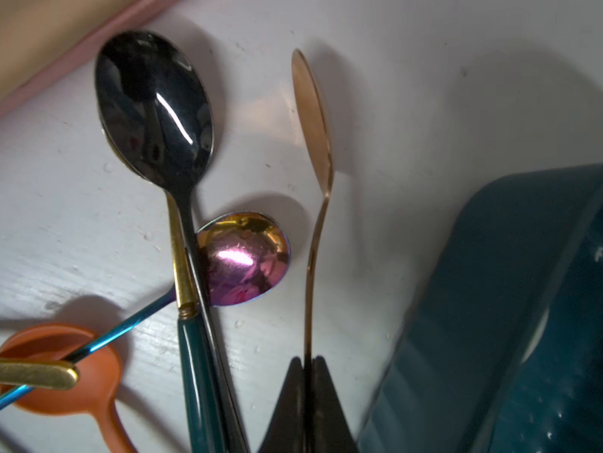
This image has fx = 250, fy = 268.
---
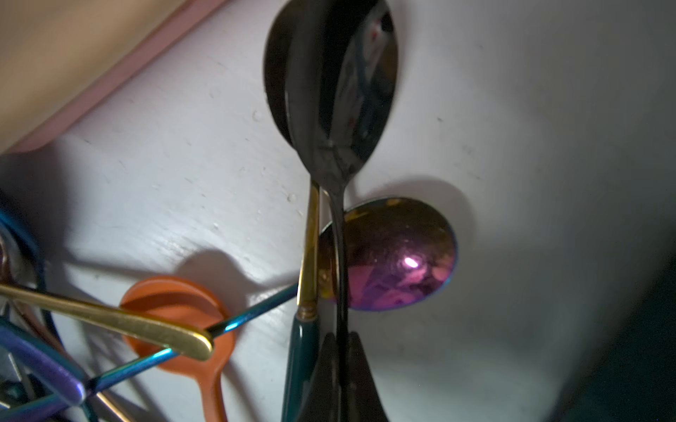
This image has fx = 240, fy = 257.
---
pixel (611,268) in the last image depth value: 9 cm
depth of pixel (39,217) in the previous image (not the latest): 10 cm
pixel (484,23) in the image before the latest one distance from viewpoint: 13 cm
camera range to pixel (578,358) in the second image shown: 10 cm
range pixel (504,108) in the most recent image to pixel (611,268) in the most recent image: 7 cm
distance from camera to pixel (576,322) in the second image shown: 10 cm
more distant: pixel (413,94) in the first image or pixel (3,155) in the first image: Pixel (413,94) in the first image
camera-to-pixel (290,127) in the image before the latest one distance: 12 cm
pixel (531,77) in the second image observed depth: 8 cm
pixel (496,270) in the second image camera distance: 9 cm
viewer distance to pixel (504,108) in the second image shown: 8 cm
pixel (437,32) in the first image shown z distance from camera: 13 cm
